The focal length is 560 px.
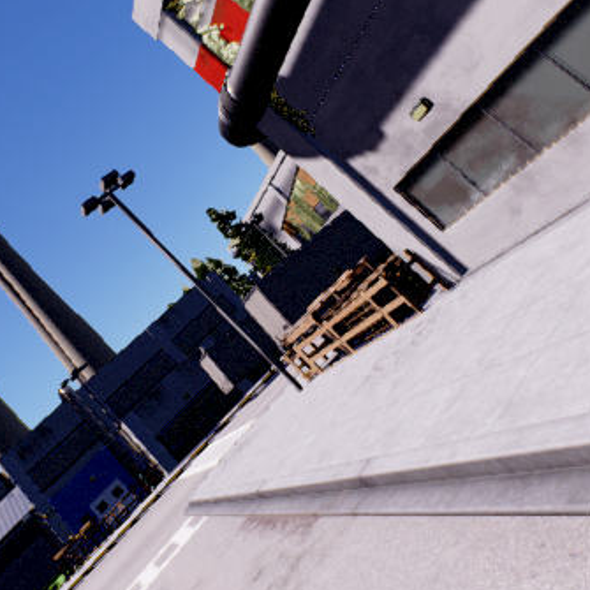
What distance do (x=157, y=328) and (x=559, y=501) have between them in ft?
161

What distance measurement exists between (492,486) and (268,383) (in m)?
32.9

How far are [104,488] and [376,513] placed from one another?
43922 millimetres

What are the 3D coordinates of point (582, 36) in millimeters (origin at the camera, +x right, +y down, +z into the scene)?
(4285, -3999, 8958)

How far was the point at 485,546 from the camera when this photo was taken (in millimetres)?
5246

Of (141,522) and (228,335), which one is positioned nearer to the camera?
(141,522)

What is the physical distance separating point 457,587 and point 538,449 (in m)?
1.27

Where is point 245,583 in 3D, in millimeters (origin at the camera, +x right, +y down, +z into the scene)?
(-866, 4379, 9370)

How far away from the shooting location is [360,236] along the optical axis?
28.7 metres

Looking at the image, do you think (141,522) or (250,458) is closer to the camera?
(250,458)

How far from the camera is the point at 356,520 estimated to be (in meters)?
7.85

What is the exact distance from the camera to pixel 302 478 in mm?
10355

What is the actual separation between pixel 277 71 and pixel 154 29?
15.7 feet

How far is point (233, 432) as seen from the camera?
101ft

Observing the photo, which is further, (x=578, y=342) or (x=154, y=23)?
(x=154, y=23)

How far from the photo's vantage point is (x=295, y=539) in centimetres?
916

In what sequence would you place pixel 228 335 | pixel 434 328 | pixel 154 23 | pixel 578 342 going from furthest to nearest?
pixel 228 335
pixel 154 23
pixel 434 328
pixel 578 342

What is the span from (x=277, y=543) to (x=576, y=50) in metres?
9.07

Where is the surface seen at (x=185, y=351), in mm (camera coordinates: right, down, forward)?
(-10371, 4973, 52127)

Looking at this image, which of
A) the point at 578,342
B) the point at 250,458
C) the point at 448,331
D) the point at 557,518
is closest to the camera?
the point at 557,518

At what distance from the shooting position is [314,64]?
12.2 metres

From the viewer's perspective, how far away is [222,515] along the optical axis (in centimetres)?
1490

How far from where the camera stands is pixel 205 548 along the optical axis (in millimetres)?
13705
